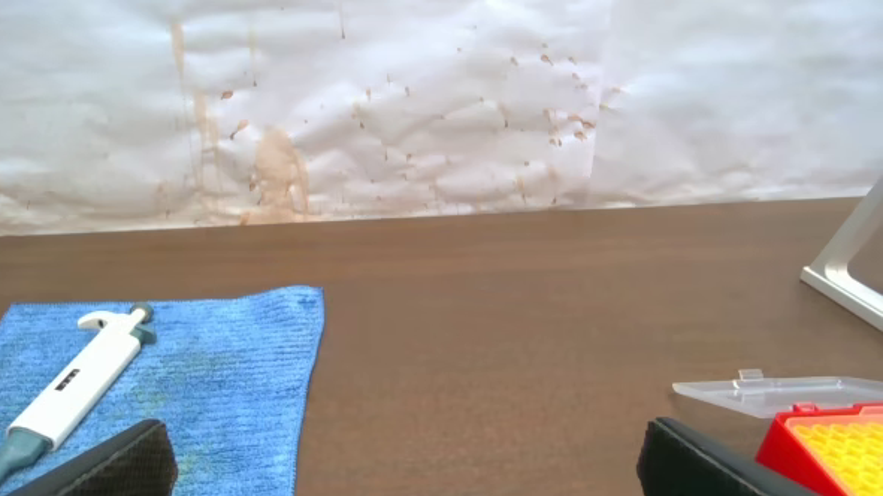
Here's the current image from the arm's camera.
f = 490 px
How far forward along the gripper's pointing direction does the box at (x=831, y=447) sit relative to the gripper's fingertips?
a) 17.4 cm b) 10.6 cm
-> b) 10.6 cm
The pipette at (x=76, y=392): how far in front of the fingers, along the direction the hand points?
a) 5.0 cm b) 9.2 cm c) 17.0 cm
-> c) 17.0 cm
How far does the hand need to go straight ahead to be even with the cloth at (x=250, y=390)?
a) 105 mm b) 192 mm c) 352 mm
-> b) 192 mm
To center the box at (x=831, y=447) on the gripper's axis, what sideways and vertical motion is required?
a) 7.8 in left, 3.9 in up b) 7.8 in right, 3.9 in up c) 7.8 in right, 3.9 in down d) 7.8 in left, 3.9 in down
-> c) 7.8 in right, 3.9 in down
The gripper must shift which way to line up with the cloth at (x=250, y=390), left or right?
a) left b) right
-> a) left
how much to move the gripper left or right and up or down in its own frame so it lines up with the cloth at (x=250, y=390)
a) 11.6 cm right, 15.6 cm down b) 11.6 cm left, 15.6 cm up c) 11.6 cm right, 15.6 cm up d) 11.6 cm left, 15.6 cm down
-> d) 11.6 cm left, 15.6 cm down
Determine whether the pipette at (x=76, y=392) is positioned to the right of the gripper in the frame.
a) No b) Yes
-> a) No
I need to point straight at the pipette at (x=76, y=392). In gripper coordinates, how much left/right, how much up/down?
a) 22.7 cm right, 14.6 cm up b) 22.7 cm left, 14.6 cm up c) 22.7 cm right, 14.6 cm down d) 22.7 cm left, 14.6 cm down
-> d) 22.7 cm left, 14.6 cm down
